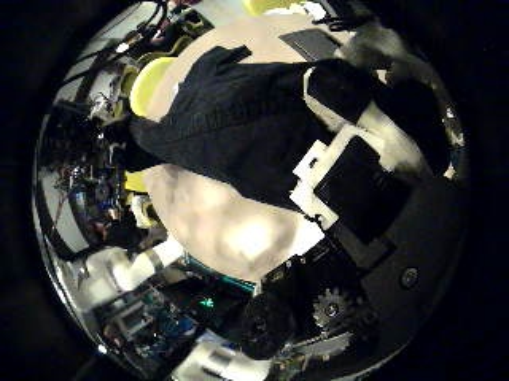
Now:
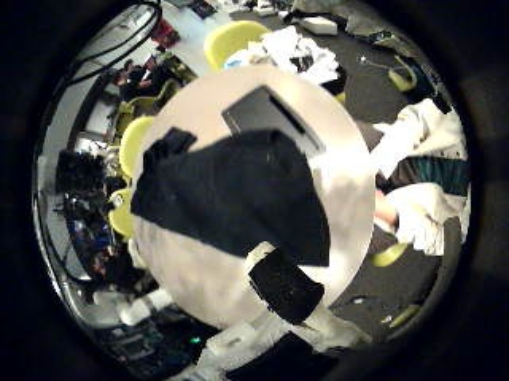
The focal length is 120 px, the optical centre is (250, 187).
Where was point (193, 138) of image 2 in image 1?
[247, 52]
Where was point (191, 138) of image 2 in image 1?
[245, 51]
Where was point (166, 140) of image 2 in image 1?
[206, 56]
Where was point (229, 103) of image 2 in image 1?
[285, 33]
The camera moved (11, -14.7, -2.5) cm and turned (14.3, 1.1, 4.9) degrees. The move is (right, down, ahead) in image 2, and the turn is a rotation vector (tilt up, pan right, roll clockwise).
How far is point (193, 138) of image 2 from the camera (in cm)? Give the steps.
Same point in image 1: (247, 52)
Lens distortion: too large to triangulate
Depth by eye: about 29.4 cm
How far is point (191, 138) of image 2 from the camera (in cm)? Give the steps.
Same point in image 1: (245, 51)
Lens distortion: too large to triangulate
Depth by eye: about 29.4 cm
